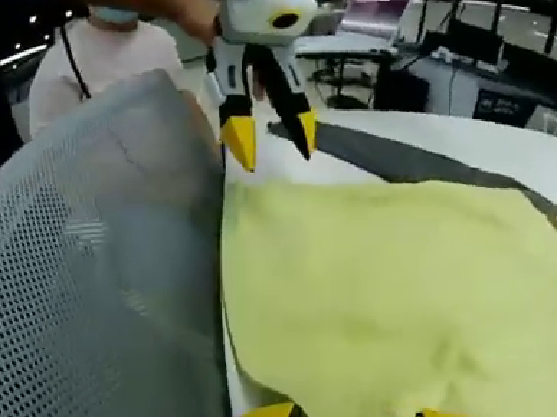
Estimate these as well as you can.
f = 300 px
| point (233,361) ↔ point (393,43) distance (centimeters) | 68.6 |
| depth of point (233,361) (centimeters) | 17.8 |
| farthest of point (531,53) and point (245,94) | point (531,53) |
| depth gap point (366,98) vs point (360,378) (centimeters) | 330.3 |
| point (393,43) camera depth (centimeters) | 58.7 |
